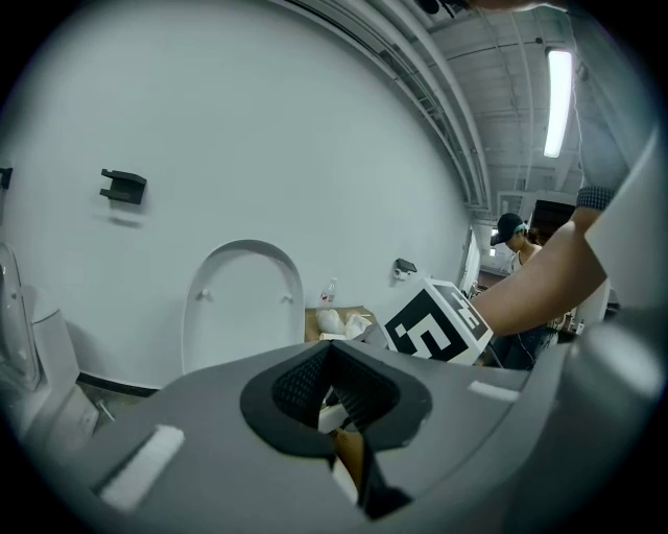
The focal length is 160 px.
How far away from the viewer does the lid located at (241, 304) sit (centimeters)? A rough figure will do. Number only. 42
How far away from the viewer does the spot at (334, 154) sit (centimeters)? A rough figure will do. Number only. 74
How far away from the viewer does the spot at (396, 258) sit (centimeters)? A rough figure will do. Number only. 123
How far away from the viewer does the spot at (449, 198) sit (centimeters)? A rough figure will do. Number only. 179
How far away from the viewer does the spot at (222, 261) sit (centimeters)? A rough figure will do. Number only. 38
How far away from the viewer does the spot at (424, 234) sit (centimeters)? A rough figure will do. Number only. 147
